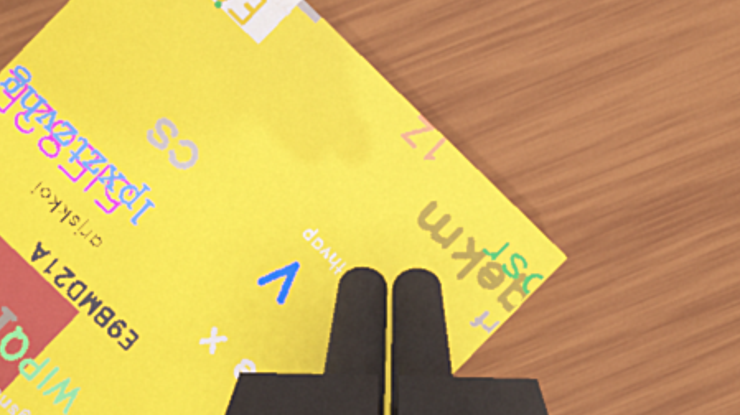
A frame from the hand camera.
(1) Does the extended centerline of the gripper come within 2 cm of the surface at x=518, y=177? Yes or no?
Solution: No
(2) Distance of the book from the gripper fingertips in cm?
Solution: 7.6 cm
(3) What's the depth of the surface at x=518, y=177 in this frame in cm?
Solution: 19.1 cm
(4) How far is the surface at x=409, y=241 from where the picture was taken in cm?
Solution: 17.6 cm
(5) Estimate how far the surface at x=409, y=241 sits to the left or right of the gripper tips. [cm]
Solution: 0.5 cm to the right
